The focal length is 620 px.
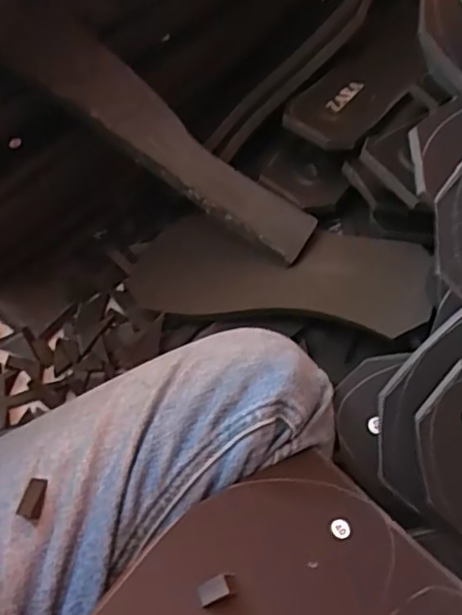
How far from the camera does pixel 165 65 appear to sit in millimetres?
596

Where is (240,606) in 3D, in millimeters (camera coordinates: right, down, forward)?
(5, 141, 290)

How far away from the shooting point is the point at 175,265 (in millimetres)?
546

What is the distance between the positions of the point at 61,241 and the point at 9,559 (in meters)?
0.312

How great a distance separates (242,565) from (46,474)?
12.1 centimetres

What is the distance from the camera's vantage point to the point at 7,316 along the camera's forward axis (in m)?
0.567

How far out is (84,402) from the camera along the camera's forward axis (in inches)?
15.09

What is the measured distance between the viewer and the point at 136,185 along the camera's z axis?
1.824ft

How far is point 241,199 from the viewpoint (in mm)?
479

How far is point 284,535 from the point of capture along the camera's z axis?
320mm

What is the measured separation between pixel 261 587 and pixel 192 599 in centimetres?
3.5

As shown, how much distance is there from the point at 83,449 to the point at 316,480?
0.132 metres

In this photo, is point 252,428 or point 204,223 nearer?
point 252,428

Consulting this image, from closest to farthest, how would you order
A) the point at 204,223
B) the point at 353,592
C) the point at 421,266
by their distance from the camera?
the point at 353,592
the point at 421,266
the point at 204,223

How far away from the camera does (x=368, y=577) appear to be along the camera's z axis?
31.6 cm

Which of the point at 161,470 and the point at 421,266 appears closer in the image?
the point at 161,470

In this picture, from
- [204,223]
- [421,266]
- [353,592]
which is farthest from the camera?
[204,223]

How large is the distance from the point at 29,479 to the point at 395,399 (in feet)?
0.697

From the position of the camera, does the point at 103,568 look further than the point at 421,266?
No

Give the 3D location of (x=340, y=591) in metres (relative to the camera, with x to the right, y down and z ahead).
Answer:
(0.055, 0.144, 0.308)

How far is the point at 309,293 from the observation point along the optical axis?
458 millimetres

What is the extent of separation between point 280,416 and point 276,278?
154 mm

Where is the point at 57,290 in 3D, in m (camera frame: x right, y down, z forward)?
(-0.158, -0.016, 0.577)
